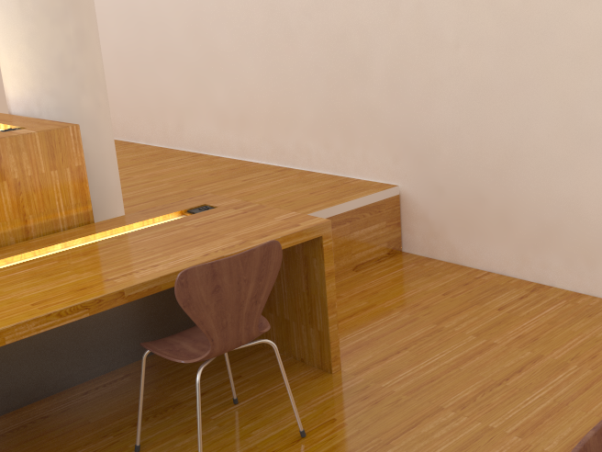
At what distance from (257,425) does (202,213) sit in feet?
2.86

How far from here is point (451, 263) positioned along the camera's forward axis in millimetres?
4224

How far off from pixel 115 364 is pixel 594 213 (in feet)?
7.05

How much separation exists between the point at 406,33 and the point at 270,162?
1.41m

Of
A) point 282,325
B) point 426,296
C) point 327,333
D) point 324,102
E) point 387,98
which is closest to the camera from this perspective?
point 327,333

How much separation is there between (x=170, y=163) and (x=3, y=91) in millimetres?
2018

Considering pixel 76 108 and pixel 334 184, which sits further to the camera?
pixel 334 184

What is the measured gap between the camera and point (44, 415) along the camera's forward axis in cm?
300

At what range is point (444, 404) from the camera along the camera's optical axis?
2.82 meters

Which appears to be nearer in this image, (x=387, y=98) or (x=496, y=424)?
(x=496, y=424)

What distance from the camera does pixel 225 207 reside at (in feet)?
10.7

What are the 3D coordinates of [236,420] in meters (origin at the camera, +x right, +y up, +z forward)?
(-0.22, -0.67, 2.84)

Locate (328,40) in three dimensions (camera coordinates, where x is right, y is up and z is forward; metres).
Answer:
(0.16, 1.03, 4.52)

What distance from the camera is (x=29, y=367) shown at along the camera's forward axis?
121 inches

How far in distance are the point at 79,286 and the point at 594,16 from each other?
7.61 feet

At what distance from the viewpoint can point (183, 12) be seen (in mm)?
5458

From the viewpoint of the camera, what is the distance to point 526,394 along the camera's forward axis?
2.83 meters

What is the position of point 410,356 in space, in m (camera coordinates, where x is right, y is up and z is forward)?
(0.43, -0.52, 3.20)

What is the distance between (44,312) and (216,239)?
72 cm

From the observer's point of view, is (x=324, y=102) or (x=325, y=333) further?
(x=324, y=102)

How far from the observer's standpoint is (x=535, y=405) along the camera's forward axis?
275 cm

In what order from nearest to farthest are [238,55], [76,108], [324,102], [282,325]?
[282,325] < [76,108] < [324,102] < [238,55]

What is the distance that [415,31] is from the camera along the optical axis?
13.3ft
